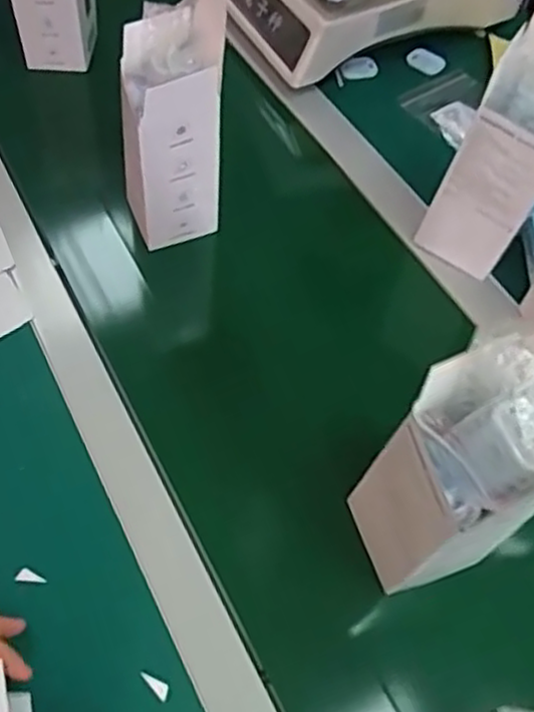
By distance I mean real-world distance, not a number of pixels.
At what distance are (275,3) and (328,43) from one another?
0.310 ft

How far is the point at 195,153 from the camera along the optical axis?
1.900 feet

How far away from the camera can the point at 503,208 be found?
0.605 metres

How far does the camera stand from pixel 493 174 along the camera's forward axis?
0.586m

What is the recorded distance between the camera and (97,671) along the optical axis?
1.589ft

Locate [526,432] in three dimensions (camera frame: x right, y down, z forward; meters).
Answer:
(0.128, 0.037, 0.395)

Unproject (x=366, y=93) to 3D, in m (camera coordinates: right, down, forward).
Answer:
(0.108, -0.299, 0.822)

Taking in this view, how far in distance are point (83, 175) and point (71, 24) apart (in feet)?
0.675

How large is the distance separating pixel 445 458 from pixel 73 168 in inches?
25.14

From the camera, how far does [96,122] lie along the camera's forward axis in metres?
0.838

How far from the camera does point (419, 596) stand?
29.25 inches

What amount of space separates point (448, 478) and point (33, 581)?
0.294m

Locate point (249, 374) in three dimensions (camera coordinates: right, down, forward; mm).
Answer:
(-26, 20, 867)

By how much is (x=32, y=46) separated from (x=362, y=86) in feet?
1.223

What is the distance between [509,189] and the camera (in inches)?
23.14

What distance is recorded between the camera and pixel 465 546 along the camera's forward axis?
519 mm

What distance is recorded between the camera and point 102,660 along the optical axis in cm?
48.9
